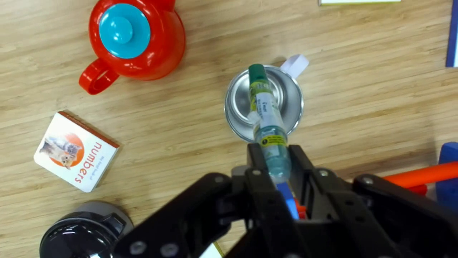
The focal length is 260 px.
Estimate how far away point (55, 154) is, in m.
0.398
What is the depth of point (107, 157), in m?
0.396
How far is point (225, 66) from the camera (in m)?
0.375
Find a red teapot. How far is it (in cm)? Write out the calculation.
Position in the image: (137, 38)
Opposite edges: (92, 47), (184, 47)
Span in the image = 184 - 92 = 92 px
Actual span ≈ 10.8 cm
Depth = focal length * actual span / span in the image = 260 * 10.8 / 92 = 30.5 cm
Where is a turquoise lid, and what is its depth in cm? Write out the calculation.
Position in the image: (124, 30)
Opposite edges: (99, 31), (150, 31)
Span in the image = 150 - 99 = 51 px
Actual span ≈ 5.5 cm
Depth = focal length * actual span / span in the image = 260 * 5.5 / 51 = 28.0 cm
